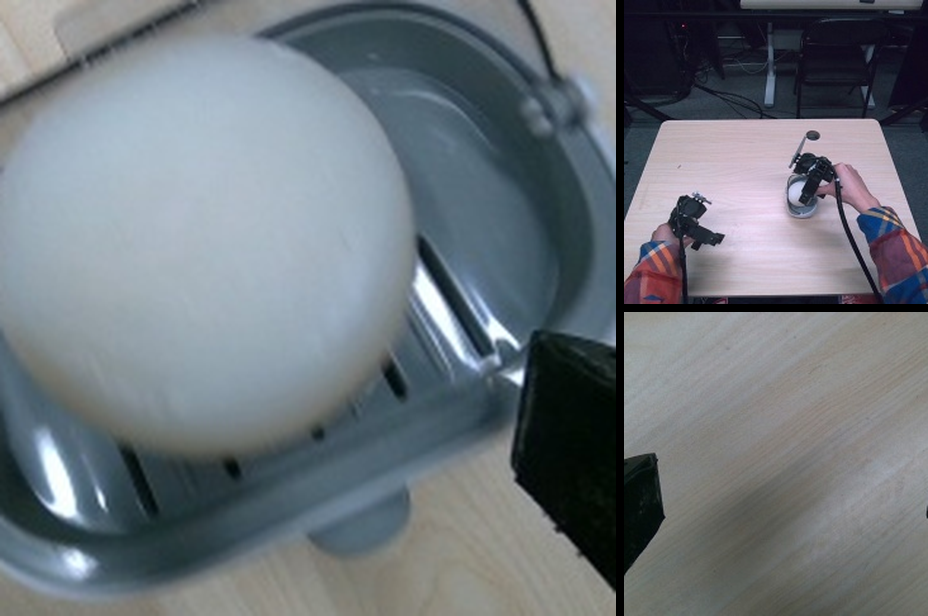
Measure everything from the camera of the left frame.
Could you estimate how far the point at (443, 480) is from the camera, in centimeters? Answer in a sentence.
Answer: The range from the camera to the point at (443, 480) is 18.2 cm.
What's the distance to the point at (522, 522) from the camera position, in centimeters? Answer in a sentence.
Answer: The point at (522, 522) has a depth from the camera of 18.7 cm.
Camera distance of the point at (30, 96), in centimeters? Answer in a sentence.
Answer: Measured from the camera, the point at (30, 96) is 15.6 cm away.
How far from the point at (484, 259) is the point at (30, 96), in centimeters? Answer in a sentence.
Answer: The real-world distance between the point at (30, 96) and the point at (484, 259) is approximately 10.8 cm.
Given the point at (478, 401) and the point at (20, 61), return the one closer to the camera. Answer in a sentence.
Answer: Between the point at (478, 401) and the point at (20, 61), the lens is nearest to the point at (478, 401).
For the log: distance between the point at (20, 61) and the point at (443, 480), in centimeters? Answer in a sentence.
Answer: Measured point to point, the point at (20, 61) and the point at (443, 480) are 14.6 cm apart.
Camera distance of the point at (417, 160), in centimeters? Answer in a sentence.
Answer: In this image, the depth of the point at (417, 160) is roughly 15.0 cm.
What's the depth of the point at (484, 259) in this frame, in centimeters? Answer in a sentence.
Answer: The estimated depth of the point at (484, 259) from the camera is 14.6 cm.
